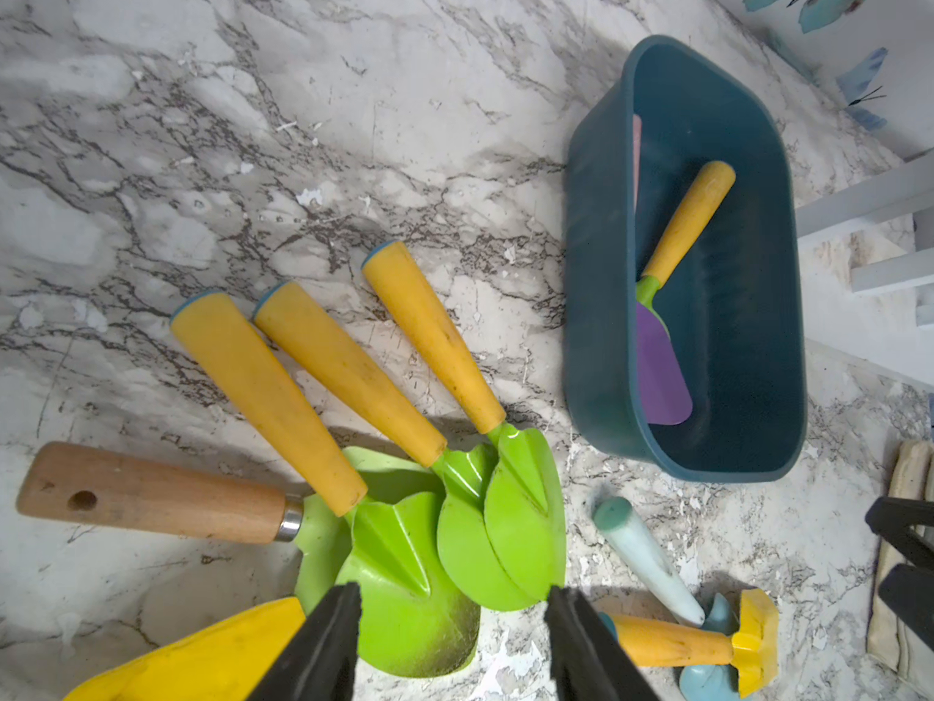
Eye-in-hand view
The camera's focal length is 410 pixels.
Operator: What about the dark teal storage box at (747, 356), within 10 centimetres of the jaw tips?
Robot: No.
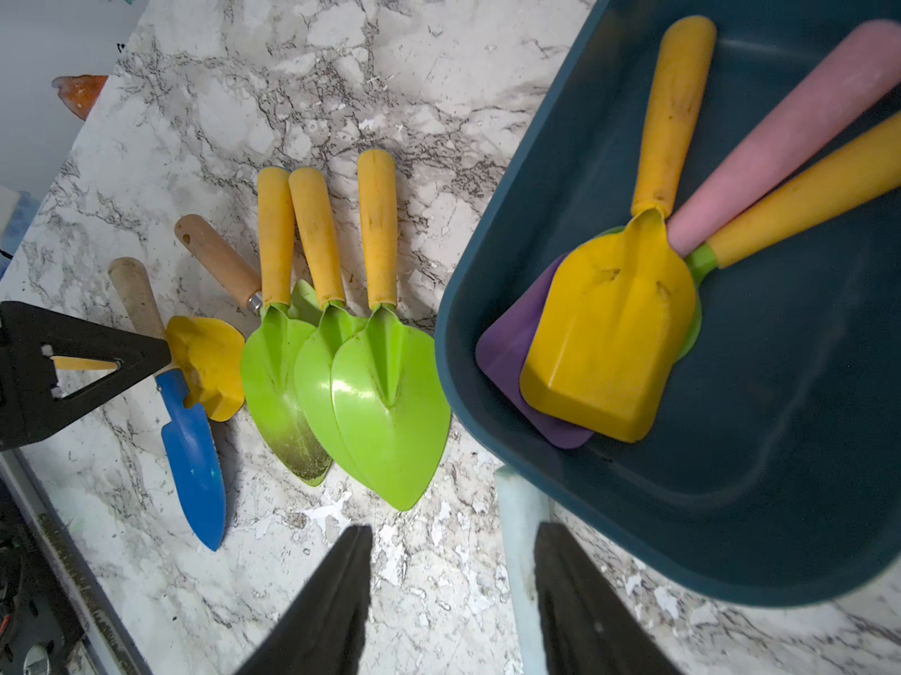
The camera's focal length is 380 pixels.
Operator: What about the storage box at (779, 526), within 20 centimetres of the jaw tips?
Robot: Yes.
